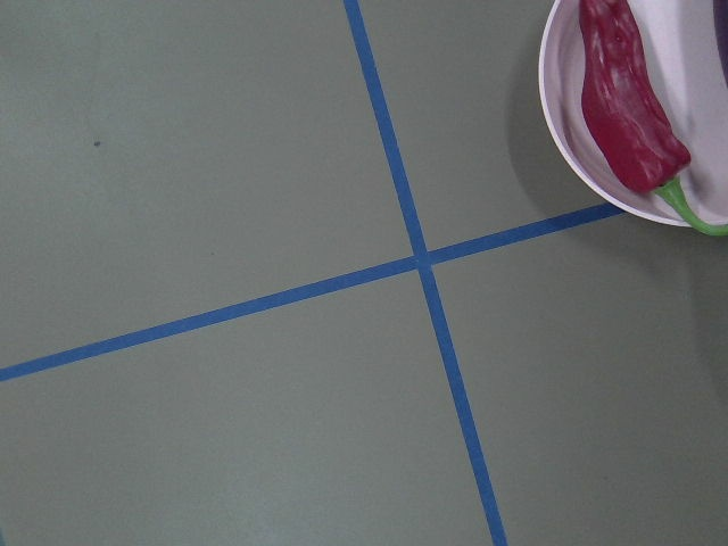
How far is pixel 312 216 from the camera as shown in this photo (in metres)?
0.392

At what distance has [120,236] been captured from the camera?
412 millimetres

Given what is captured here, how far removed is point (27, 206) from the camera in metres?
0.421

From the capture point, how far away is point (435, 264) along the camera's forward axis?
383 mm

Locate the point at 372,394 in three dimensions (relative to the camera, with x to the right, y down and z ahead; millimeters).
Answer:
(6, 89, 395)

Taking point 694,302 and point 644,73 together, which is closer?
point 644,73

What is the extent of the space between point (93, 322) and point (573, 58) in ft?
1.330

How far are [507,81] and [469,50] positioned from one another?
35 millimetres

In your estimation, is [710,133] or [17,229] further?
[17,229]

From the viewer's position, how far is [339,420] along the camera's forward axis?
39.9cm

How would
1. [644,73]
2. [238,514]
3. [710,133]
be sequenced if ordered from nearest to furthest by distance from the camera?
[644,73], [710,133], [238,514]

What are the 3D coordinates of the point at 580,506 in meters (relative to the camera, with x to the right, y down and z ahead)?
(0.156, 0.167, 0.380)

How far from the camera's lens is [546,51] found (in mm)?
339

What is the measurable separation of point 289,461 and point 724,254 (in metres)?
0.344

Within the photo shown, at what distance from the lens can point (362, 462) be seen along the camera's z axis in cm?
39.9

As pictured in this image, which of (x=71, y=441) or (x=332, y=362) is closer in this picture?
(x=332, y=362)

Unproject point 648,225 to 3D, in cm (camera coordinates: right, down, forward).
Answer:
(19.6, -3.4, 36.2)

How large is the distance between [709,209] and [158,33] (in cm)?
40.8

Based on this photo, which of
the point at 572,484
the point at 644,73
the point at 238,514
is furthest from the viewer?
the point at 238,514

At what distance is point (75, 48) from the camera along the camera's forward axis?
0.407m

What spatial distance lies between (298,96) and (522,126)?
162 mm

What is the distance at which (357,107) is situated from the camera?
0.383 meters

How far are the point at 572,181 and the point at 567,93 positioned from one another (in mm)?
59
